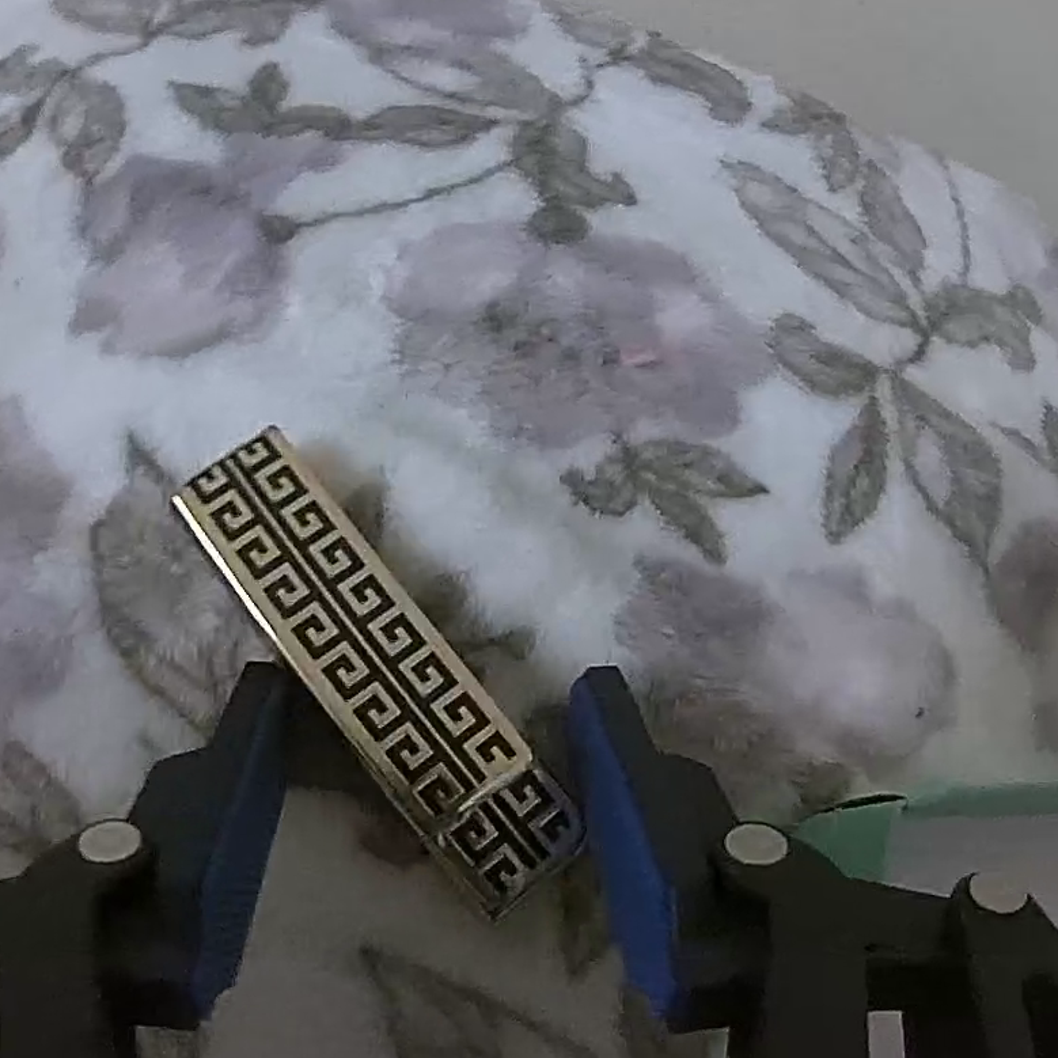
The image puts the gold-and-black patterned bar located at x=418, y=719 at a depth of 5 inches.
